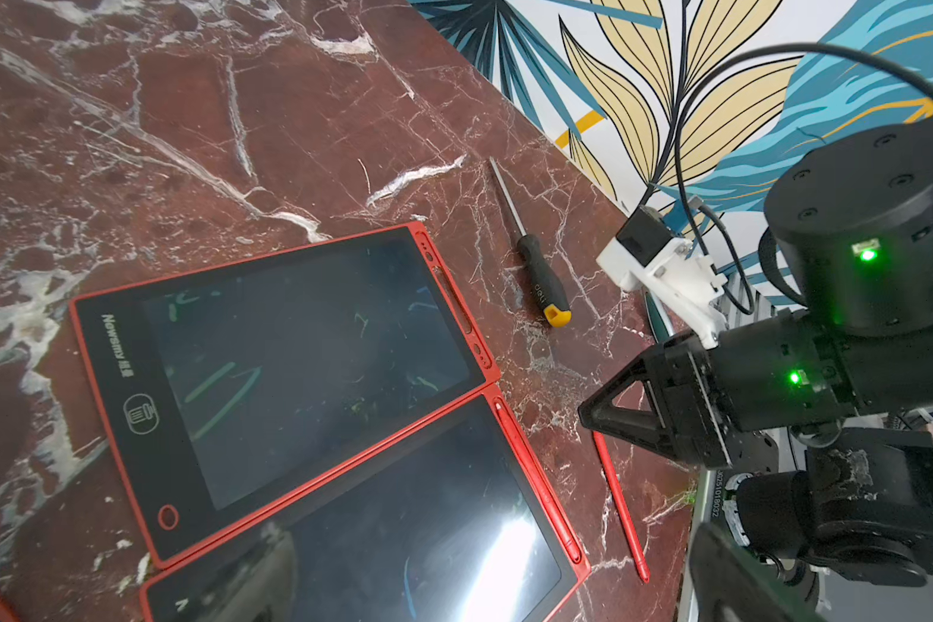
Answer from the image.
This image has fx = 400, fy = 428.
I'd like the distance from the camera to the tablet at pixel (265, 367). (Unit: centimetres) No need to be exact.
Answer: 25 cm
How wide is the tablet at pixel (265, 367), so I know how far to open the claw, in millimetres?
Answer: 145 mm
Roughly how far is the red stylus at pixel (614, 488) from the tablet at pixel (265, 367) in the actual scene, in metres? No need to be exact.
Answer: 0.27 m
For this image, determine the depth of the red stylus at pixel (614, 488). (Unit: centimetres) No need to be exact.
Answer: 33 cm
